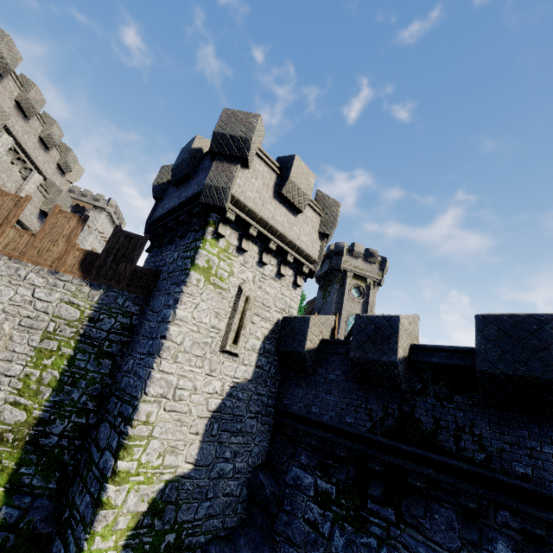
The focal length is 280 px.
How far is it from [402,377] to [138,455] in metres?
6.74

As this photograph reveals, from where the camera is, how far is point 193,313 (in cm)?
803

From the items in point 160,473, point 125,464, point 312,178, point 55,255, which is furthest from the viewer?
point 312,178

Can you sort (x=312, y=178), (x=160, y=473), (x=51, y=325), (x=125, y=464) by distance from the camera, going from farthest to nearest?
(x=312, y=178), (x=51, y=325), (x=160, y=473), (x=125, y=464)

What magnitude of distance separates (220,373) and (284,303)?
364 centimetres

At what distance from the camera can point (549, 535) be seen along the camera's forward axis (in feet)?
16.6

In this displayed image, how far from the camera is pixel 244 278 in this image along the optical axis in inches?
375

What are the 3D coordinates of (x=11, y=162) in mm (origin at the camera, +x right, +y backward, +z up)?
(-18662, -19484, 8007)

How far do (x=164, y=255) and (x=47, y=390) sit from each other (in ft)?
17.5

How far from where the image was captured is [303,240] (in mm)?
11273

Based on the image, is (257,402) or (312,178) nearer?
(257,402)

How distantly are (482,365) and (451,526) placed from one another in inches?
140

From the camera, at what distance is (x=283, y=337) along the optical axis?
9.91 meters

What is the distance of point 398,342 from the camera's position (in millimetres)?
7129

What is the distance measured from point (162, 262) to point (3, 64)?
17.5 meters

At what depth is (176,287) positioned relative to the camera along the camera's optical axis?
8.30 m

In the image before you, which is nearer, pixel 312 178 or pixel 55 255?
pixel 55 255

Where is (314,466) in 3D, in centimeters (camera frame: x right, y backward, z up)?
(115, -825, -566)

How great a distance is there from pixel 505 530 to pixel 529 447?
1735mm

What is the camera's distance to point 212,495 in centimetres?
785

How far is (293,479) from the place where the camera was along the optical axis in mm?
8742

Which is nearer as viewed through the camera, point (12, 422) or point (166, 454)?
point (166, 454)

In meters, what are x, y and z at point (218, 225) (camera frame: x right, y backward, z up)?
(-1.87, -8.88, 1.62)
